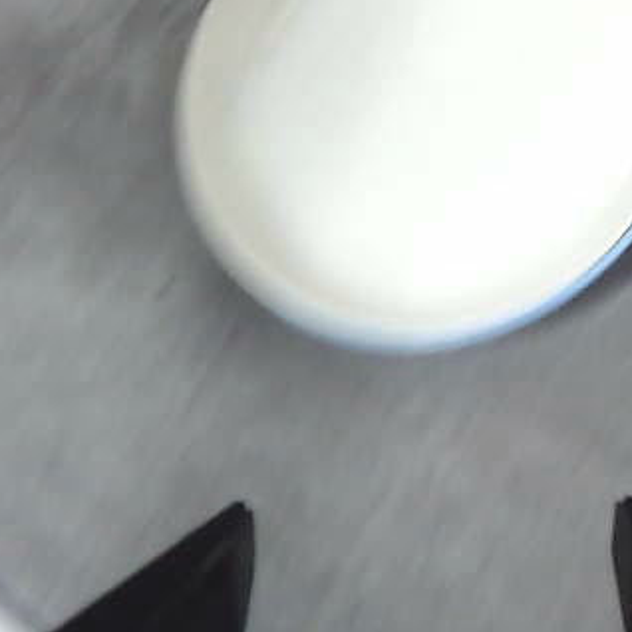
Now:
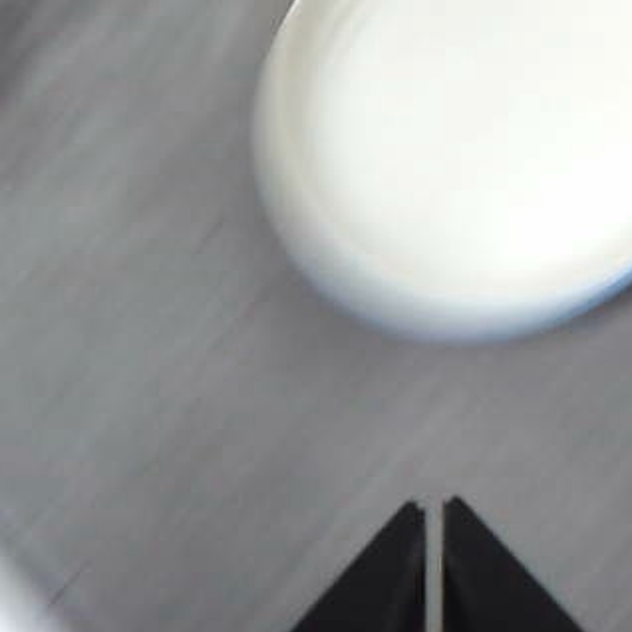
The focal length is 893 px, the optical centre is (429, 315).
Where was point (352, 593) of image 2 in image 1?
on the gripper
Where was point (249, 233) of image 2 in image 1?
[209, 273]
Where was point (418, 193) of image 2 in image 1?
[375, 205]
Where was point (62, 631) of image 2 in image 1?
out of view
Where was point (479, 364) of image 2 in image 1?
[466, 382]
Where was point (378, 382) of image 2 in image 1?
[363, 415]
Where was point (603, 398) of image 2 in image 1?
[602, 401]
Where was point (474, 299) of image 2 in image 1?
[448, 313]
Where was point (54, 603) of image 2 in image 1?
out of view
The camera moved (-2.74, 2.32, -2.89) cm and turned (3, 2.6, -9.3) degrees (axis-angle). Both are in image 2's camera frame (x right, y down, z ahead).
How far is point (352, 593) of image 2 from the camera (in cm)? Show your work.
In image 1: it moves with the camera, so can't triangulate
Depth ≈ 9.5 cm
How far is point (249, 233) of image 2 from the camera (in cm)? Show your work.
In image 1: (209, 273)
Lens distortion: small
With the camera's turn undone = (209, 273) rotated by (-3, -2.6, 9.3) degrees = (172, 281)
Shift in x = 172 - 249 = -77 px
Pixels from centre = 172 - 429 = -257 px
Depth = (focal length * move right - pixels from centre * move ahead) / shift = (893 * (-2.74) - (-257) * (-2.89)) / (-77) = (-2446.82 - 742.73) / (-77) = -3189.55 / (-77) = 41.4 cm
